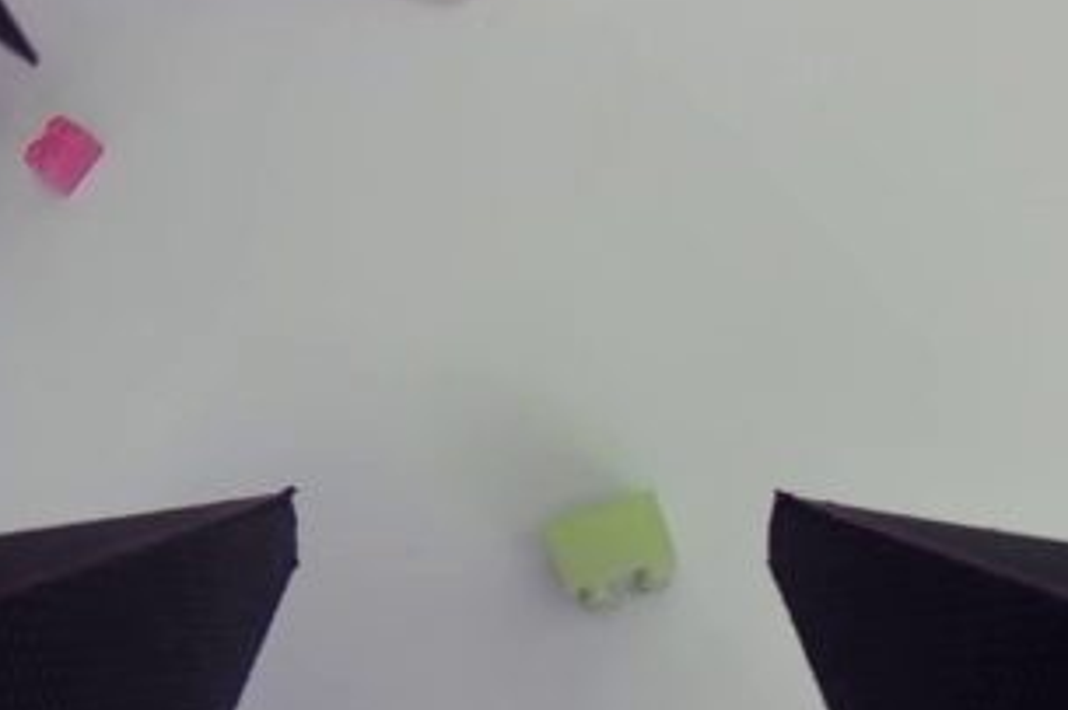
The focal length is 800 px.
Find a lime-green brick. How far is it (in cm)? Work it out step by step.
Location: (611, 540)
Opposite edges: (559, 569), (672, 532)
Apparent span = sqrt((672 - 559)**2 + (569 - 532)**2) = 119 px
Actual span ~ 3.1 cm
Distance from the camera = focal length * actual span / apparent span = 800 * 3.1 / 119 = 20.8 cm
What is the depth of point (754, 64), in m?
0.311
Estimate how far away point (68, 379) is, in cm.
29.9
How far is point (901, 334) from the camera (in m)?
0.248
